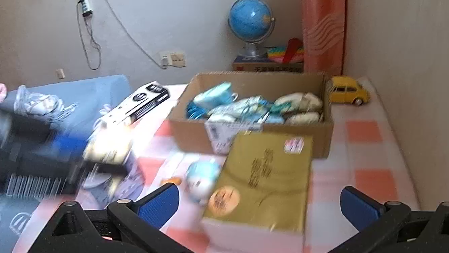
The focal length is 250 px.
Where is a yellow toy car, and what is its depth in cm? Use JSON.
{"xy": [348, 95], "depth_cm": 44.3}
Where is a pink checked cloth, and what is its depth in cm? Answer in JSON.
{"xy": [366, 133], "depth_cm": 38.0}
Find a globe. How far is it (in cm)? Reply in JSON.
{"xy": [250, 20], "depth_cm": 102.0}
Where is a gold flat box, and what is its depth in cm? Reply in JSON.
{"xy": [265, 177], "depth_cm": 24.9}
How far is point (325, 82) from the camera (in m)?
0.39
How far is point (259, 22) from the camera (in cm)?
103.0
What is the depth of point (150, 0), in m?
1.18
